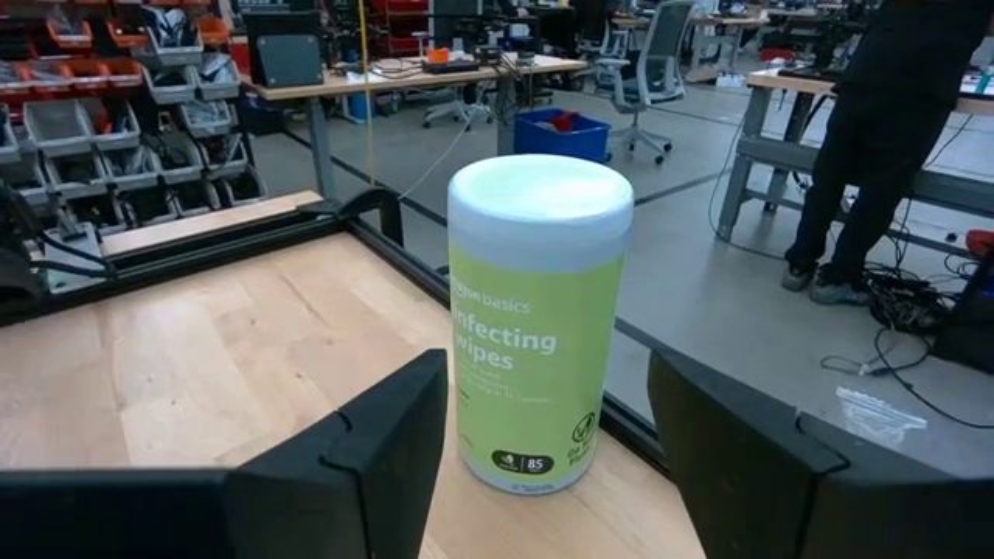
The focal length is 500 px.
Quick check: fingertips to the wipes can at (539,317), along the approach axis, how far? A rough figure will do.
about 6 inches
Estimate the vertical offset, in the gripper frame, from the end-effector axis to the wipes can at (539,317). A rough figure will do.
down by 2 inches
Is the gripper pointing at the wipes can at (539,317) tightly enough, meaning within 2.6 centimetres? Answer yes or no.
no
